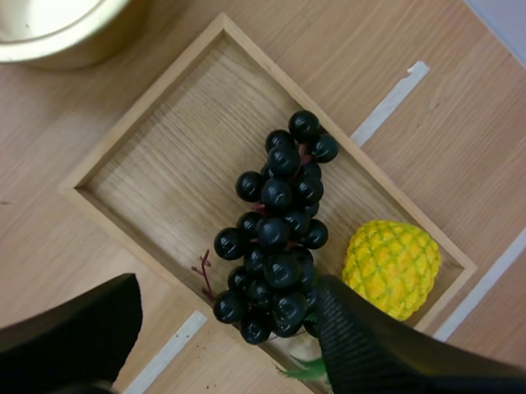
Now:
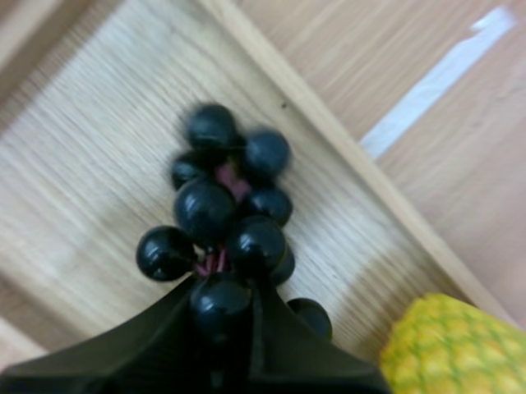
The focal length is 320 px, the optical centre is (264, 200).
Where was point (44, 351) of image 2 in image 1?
[165, 270]
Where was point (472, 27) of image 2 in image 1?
[407, 71]
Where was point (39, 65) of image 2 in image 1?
[164, 100]
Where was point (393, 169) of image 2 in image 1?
[370, 154]
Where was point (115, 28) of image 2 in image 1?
[207, 78]
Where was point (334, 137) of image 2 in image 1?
[333, 132]
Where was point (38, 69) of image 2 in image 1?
[164, 103]
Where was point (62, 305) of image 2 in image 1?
[169, 246]
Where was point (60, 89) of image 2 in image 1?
[175, 113]
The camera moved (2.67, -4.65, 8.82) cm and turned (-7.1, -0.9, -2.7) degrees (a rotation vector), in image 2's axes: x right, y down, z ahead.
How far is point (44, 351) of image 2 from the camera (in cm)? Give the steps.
In image 1: (165, 270)
Lens distortion: small
With the camera's turn undone = (165, 270) rotated by (7.1, 0.9, 2.7) degrees = (170, 225)
Shift in x = 170 - 44 = 126 px
Pixels from centre = 170 - 264 = -94 px
Depth = (focal length × move right - pixels from centre × move ahead) / shift = (320 × 2.67 - (-94) × 8.82) / 126 = (854.4 - (-829.08)) / 126 = 1683.48 / 126 = 13.4 cm
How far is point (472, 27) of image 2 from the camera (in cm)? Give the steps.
In image 1: (407, 71)
Lens distortion: small
With the camera's turn undone = (407, 71) rotated by (7.1, 0.9, 2.7) degrees = (429, 29)
Shift in x = 429 - 472 = -43 px
Pixels from centre = 429 - 264 = 165 px
Depth = (focal length × move right - pixels from centre × move ahead) / shift = (320 × 2.67 - 165 × 8.82) / (-43) = (854.4 - 1455.3) / (-43) = -600.9 / (-43) = 14.0 cm
